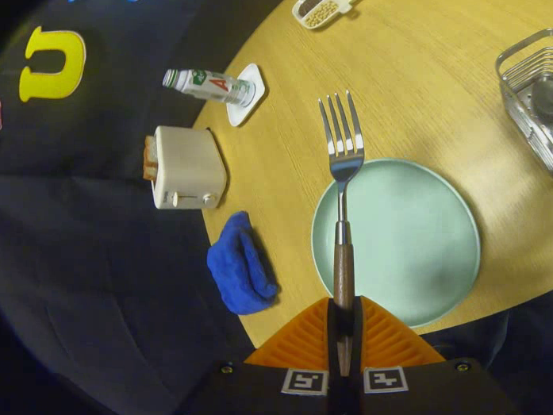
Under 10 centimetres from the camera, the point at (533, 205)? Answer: no
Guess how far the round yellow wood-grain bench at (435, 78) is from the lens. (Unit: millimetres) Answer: about 218 millimetres
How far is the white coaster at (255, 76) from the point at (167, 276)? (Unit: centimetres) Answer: about 71.6 centimetres
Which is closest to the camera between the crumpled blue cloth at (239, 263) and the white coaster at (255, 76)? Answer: the crumpled blue cloth
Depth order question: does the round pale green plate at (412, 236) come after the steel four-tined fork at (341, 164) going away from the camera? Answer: yes
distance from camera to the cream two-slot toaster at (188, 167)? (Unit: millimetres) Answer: about 512 millimetres
